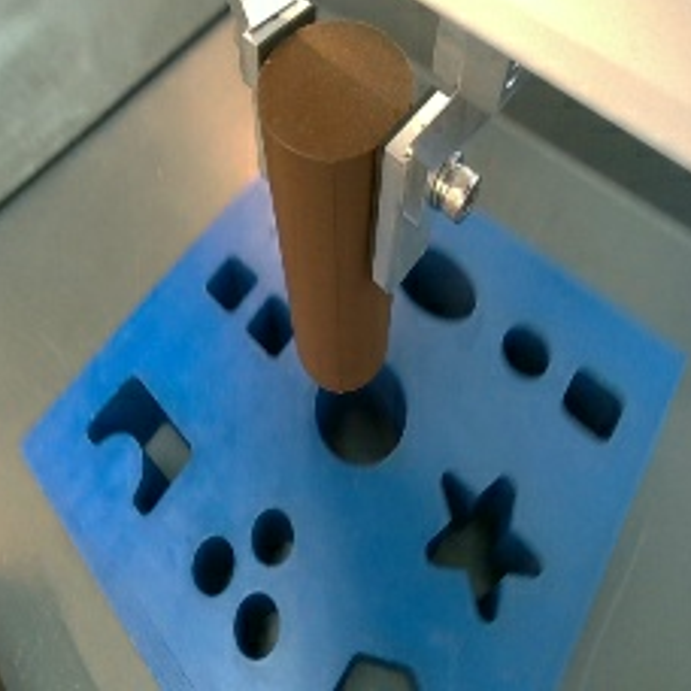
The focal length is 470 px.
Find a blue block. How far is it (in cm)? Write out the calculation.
Position in the image: (434, 534)
Endpoints: (94, 361), (604, 563)
Apparent span = √((604 - 94)² + (563 - 361)²) = 549 px
Physical span ≈ 24.5 cm
Distance = focal length · physical span / apparent span = 470 · 24.5 / 549 = 21.0 cm
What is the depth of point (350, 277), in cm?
13.9
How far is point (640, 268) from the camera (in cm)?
29.8
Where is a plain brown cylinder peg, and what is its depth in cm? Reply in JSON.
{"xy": [331, 98], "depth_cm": 11.9}
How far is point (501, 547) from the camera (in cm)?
21.0
